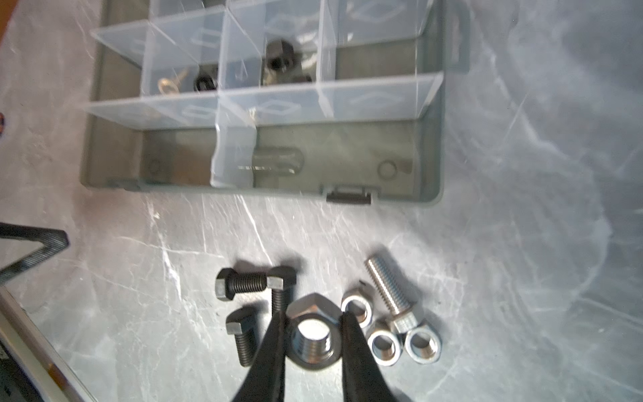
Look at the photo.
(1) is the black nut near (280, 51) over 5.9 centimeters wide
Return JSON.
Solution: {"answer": false}
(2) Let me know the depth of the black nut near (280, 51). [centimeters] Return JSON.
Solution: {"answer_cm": 18.9}
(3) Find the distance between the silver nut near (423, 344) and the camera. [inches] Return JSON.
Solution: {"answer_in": 6.6}
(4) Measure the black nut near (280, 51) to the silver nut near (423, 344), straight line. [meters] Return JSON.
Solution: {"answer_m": 0.244}
